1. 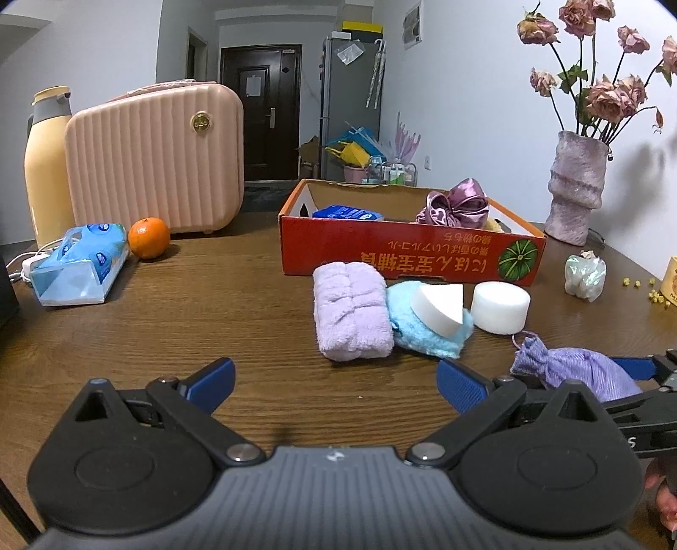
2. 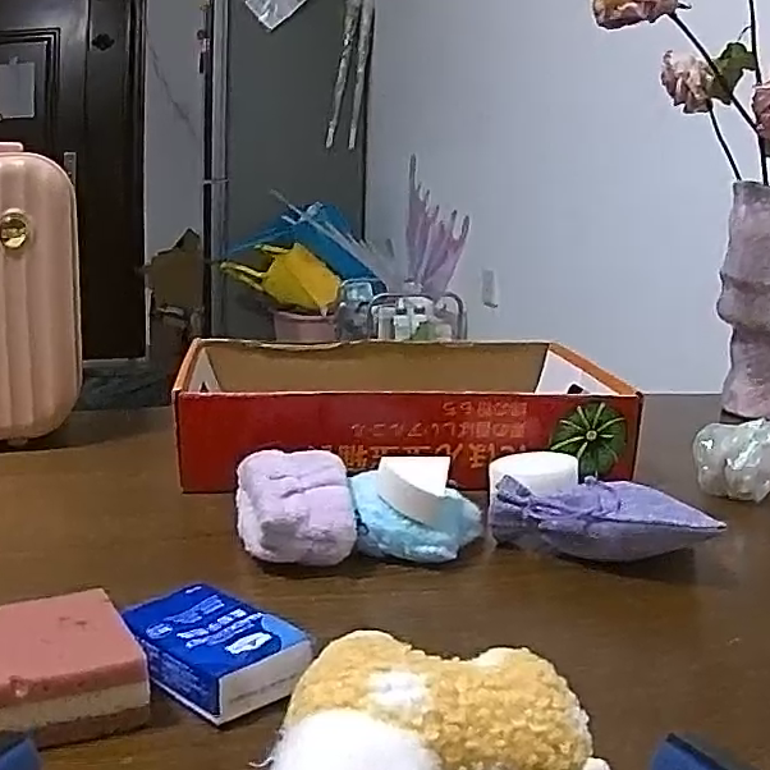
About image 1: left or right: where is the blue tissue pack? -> Left
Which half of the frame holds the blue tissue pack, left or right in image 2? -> Left
